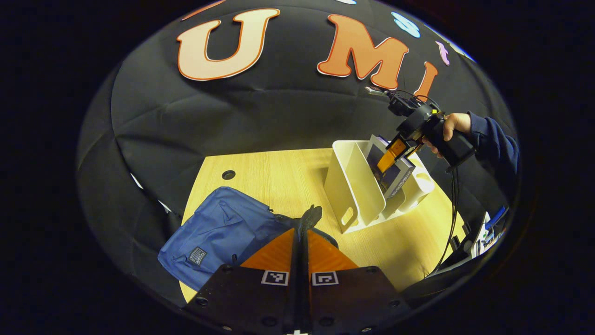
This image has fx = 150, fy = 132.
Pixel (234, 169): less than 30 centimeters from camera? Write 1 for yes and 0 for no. 0
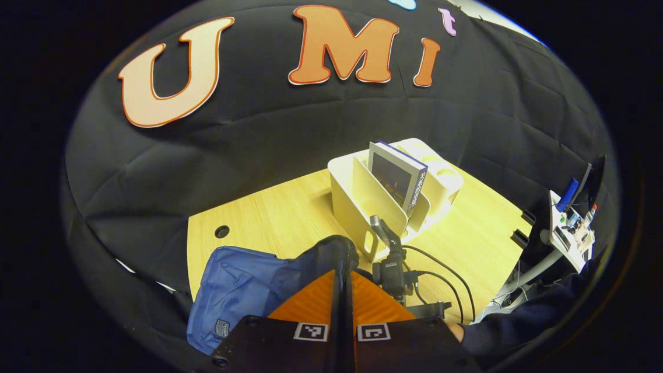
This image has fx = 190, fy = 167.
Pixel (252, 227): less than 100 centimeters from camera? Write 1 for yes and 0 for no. 1
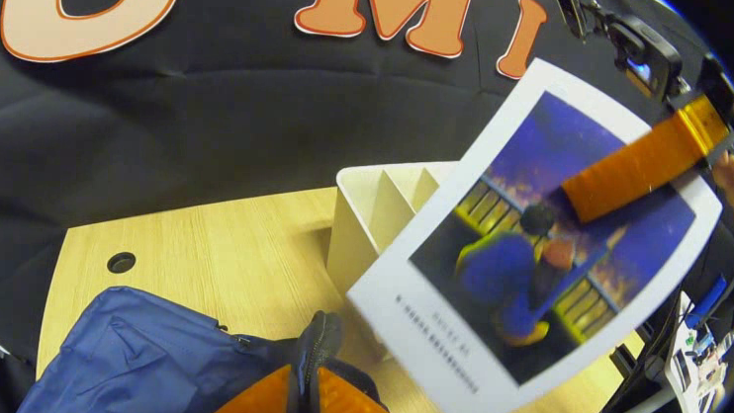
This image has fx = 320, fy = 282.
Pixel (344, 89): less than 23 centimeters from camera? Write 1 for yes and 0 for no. 0
